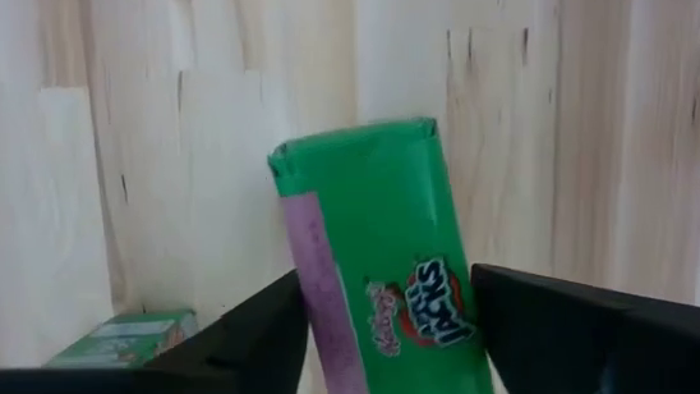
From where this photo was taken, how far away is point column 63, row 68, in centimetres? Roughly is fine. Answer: 21 centimetres
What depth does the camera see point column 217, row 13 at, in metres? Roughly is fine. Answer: 0.20 metres
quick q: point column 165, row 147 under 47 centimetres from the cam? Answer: Yep
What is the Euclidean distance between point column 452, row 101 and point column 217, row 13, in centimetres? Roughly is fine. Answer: 12 centimetres
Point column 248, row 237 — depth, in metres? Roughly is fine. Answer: 0.21 metres
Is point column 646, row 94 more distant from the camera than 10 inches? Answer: Nope
